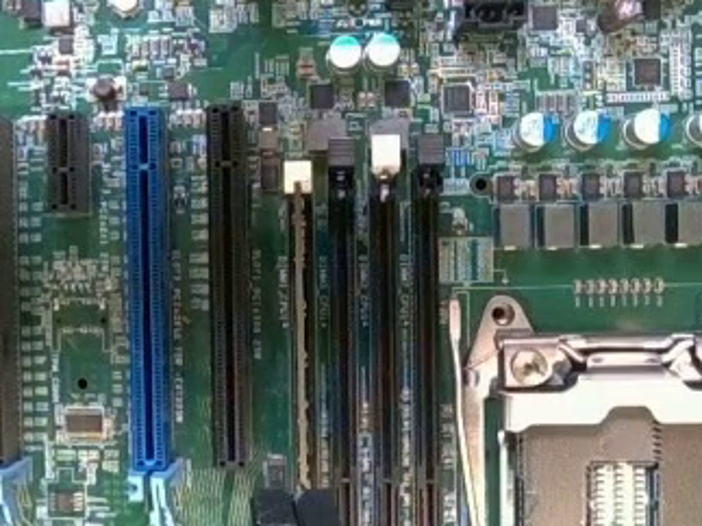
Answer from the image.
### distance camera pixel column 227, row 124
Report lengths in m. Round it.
The range from the camera to pixel column 227, row 124 is 0.21 m.

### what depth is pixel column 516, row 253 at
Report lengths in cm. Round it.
Pixel column 516, row 253 lies at roughly 22 cm from the camera.

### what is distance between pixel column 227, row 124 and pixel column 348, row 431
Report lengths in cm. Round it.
The vector from pixel column 227, row 124 to pixel column 348, row 431 has a length of 8 cm.

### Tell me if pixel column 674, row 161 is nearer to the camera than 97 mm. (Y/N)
N

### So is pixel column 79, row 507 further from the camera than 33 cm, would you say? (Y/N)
N

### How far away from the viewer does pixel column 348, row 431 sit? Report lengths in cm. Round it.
Relative to the camera, pixel column 348, row 431 sits at a depth of 22 cm.

